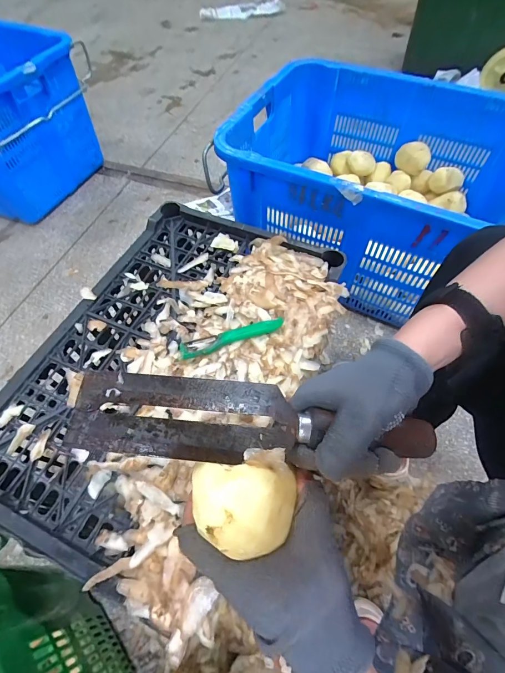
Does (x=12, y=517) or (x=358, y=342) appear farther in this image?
(x=358, y=342)

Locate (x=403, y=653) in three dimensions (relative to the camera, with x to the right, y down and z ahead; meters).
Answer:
(0.111, 0.234, 0.243)

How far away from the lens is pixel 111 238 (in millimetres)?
994

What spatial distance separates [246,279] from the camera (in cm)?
54.7

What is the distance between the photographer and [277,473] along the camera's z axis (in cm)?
21.4

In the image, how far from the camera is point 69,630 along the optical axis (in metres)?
0.417

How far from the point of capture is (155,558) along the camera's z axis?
350mm

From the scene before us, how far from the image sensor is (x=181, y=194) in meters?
1.095

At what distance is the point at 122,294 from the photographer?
22.28 inches

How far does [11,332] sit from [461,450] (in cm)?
108.0

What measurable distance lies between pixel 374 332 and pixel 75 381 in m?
0.658

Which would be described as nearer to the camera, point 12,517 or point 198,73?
point 12,517

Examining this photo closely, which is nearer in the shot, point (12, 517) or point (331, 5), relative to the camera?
point (12, 517)

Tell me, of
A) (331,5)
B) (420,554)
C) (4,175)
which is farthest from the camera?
(331,5)

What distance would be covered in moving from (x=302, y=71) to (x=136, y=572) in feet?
3.130

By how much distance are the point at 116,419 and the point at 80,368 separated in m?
0.312

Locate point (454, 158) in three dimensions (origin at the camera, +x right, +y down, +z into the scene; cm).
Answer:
(49.2, -43.5, 80.5)

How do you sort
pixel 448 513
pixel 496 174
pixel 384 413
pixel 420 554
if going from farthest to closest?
pixel 496 174, pixel 420 554, pixel 448 513, pixel 384 413

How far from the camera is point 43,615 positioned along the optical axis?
15.71 inches

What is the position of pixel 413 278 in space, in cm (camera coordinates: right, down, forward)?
(32.2, -11.7, 66.2)

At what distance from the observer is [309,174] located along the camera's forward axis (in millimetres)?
569

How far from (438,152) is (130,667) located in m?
1.188

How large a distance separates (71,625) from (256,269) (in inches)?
22.04
